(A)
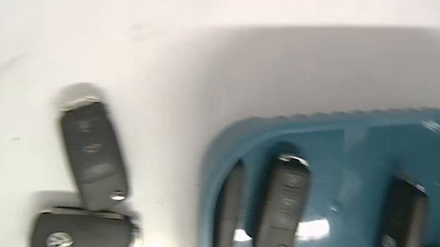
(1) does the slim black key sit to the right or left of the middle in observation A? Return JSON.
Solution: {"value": "left"}
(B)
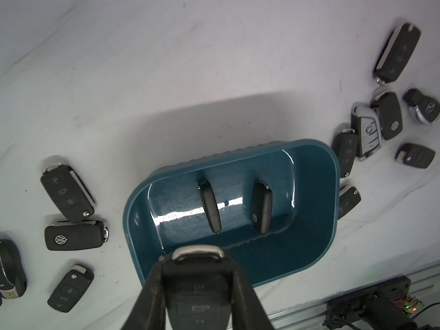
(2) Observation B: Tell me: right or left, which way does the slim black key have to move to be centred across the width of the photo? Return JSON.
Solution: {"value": "right"}
